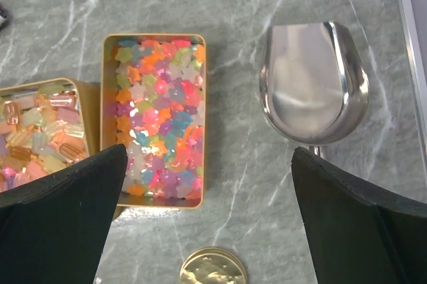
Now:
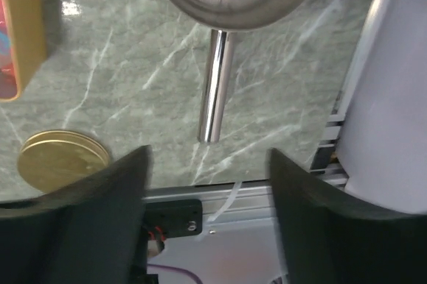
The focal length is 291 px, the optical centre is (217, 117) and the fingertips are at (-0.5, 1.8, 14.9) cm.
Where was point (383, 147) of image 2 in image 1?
out of view
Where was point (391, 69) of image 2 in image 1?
out of view
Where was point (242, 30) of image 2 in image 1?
[329, 143]
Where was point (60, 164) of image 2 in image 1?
[210, 279]
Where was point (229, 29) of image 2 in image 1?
[321, 144]
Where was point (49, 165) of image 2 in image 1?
[201, 281]
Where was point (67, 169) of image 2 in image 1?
out of view
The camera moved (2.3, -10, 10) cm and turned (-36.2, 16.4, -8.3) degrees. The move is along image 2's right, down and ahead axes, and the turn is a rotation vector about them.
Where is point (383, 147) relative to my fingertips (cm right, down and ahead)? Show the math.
Match in image 1: out of view, so can't triangulate
Estimated depth ≈ 30.8 cm
Right of the camera = (x - centre x) · depth / focal length = (383 - 217) · 30.8 / 291 = 17.6 cm
Down from the camera = (y - centre y) · depth / focal length = (147 - 117) · 30.8 / 291 = 3.2 cm
From the fingertips = (right, down, depth) - fingertips = (17.6, 3.2, 30.8) - (-0.5, 1.8, 14.9) = (18.1, 1.4, 15.9) cm
Between the fingers? no
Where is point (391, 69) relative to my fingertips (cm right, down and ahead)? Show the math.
Match in image 1: out of view, so can't triangulate
Estimated depth ≈ 28.1 cm
Right of the camera ≈ 17.1 cm
Down from the camera ≈ -4.7 cm
From the fingertips = (right, down, depth) - fingertips = (17.1, -4.7, 28.1) - (-0.5, 1.8, 14.9) = (17.6, -6.5, 13.2) cm
Between the fingers? no
